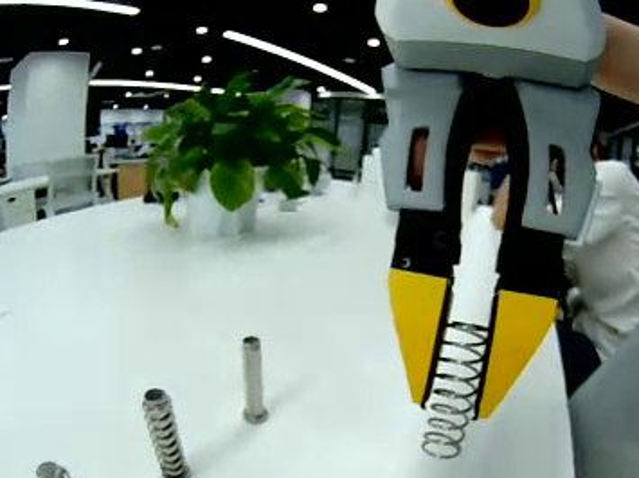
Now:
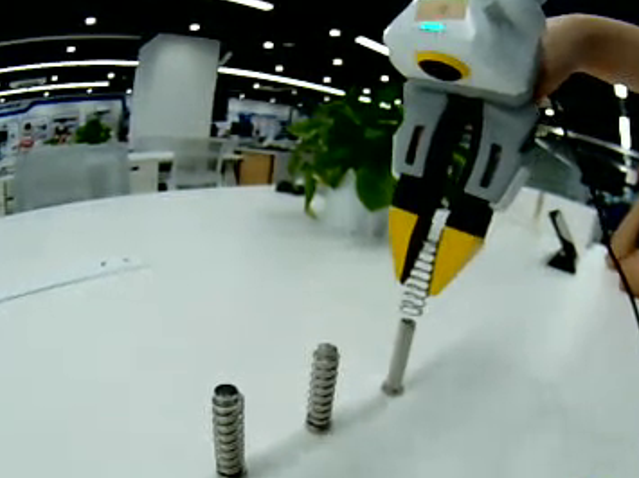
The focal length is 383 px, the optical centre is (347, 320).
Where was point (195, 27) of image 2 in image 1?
[64, 42]
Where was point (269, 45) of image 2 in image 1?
[137, 51]
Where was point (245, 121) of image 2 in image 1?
[120, 132]
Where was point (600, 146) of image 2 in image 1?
hidden
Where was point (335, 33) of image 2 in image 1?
[202, 30]
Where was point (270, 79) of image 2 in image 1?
[141, 86]
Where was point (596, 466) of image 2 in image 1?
[504, 458]
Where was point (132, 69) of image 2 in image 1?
[5, 93]
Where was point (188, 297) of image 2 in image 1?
[45, 342]
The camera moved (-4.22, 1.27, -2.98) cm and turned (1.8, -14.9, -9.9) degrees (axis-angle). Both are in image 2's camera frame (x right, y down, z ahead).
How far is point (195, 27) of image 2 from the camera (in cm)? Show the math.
Match in image 1: (64, 42)
Lens distortion: too large to triangulate
Depth ≈ 384.2 cm
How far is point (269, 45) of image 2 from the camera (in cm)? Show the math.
Match in image 1: (137, 51)
Lens distortion: too large to triangulate
Depth ≈ 483.5 cm
